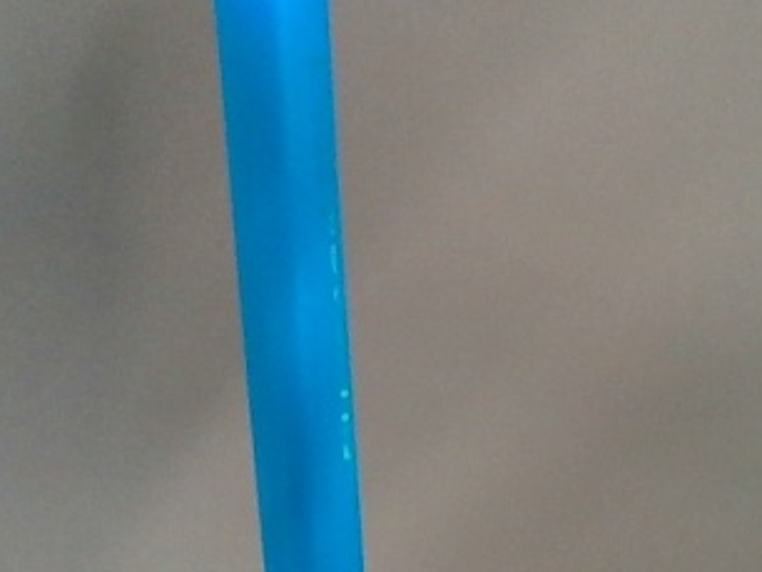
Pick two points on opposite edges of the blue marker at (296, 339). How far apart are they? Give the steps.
Physical span ≈ 1.4 cm
Endpoints: (246, 344), (348, 335)
Span in pixels = √((348 - 246)² + (344 - 335)²) = 102 px
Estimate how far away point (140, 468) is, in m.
0.428
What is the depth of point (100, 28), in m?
0.293
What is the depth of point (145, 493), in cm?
43.8
